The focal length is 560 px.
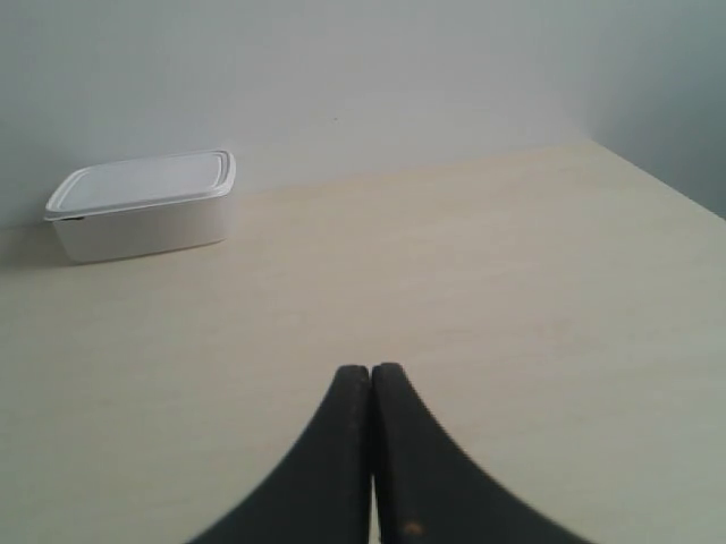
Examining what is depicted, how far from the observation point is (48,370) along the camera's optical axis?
0.43 metres

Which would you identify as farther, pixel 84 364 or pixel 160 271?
pixel 160 271

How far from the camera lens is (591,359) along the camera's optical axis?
39.3 centimetres

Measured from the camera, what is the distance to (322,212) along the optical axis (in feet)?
2.09

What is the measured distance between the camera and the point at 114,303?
509mm

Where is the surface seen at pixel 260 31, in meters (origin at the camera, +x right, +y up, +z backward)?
(-0.109, 0.235, -0.603)

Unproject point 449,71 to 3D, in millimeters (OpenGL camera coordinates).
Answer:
(104, 210, -663)

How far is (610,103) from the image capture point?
2.364ft

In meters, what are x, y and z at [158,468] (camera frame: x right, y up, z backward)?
(-0.124, -0.133, -0.343)

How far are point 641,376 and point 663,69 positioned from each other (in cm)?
49.0

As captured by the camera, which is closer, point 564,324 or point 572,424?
point 572,424

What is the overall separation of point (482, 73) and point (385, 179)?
17.1 centimetres

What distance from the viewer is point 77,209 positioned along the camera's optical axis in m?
0.55

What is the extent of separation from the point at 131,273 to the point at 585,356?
16.48 inches

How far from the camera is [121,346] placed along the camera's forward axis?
453mm

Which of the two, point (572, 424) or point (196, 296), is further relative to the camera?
point (196, 296)

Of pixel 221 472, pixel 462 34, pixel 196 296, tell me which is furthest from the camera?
pixel 462 34

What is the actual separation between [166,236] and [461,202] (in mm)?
319

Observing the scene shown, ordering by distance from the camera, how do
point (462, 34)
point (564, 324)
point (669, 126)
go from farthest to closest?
point (669, 126) → point (462, 34) → point (564, 324)

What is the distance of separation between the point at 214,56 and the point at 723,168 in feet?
2.33

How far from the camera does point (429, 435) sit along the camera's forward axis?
86 millimetres

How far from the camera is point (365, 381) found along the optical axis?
0.11m

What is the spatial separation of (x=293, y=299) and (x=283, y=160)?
25.6cm
